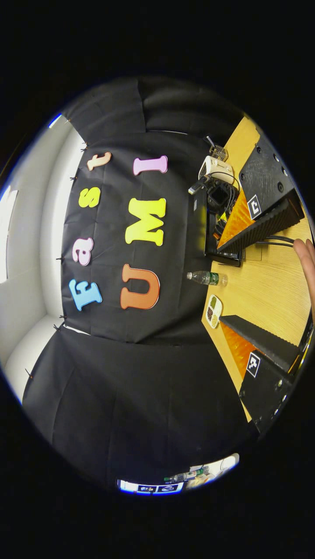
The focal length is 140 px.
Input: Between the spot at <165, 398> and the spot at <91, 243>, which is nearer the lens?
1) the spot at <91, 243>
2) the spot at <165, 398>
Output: 2
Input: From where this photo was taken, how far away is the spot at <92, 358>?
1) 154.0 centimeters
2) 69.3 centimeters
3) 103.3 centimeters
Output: 2
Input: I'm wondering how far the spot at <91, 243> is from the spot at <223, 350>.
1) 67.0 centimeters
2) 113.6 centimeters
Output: 2
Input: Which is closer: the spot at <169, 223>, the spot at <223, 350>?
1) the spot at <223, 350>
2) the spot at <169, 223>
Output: 1
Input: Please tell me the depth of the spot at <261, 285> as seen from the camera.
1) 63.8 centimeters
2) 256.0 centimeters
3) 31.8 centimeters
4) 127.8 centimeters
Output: 3
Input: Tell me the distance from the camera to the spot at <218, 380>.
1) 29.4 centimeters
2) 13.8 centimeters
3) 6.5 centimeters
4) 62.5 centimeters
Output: 4
